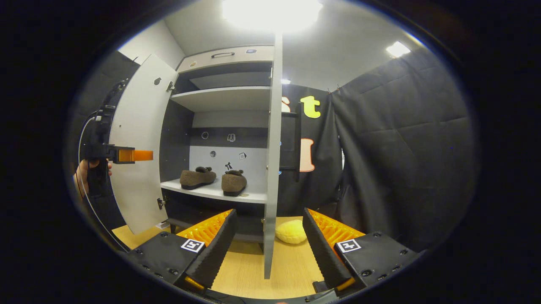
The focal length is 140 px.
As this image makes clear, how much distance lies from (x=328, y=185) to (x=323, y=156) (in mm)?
288

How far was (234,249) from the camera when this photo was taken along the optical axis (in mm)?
436

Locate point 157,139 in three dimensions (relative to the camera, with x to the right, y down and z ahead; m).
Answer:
(-0.466, -0.070, 0.410)

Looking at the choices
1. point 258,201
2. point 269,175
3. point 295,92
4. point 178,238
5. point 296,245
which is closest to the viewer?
point 178,238

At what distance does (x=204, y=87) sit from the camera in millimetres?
632

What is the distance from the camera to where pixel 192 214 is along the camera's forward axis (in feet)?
1.743

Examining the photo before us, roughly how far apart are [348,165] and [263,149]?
0.735 metres

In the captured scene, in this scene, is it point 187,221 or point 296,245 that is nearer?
point 187,221

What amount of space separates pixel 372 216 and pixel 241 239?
32.51 inches

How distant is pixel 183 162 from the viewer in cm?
63.3

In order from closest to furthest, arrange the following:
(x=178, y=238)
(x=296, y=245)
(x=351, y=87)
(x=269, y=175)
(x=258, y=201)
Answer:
(x=178, y=238) → (x=269, y=175) → (x=258, y=201) → (x=296, y=245) → (x=351, y=87)

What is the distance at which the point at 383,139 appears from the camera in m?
0.616

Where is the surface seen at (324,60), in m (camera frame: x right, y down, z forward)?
(0.646, -1.284, 1.127)

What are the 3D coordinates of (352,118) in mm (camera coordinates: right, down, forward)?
(658, -327, 899)

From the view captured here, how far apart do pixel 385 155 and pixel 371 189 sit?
0.917 ft

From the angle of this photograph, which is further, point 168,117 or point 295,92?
point 295,92

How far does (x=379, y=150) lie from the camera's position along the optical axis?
0.654 metres

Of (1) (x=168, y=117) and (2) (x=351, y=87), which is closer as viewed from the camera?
(1) (x=168, y=117)

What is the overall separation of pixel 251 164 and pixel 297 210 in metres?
0.685

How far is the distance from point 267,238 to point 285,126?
1055mm

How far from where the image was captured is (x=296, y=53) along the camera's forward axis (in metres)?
1.145

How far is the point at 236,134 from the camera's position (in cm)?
70.4

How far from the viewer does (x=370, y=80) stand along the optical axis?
63.6 cm
